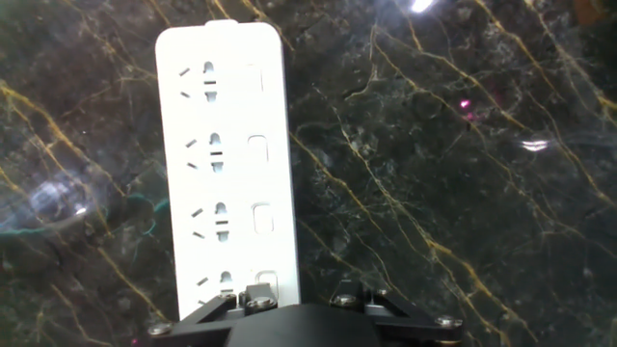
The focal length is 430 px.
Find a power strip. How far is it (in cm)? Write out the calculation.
Position in the image: (219, 58)
Edges: (168, 172), (288, 161)
Apparent size = √((288 - 168)² + (172 - 161)²) = 121 px
Physical size ≈ 7.0 cm
Depth = focal length × physical size / apparent size = 430 × 7.0 / 121 = 24.9 cm
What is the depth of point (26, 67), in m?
0.274
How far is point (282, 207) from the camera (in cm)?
25.7
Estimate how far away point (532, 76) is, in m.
0.277
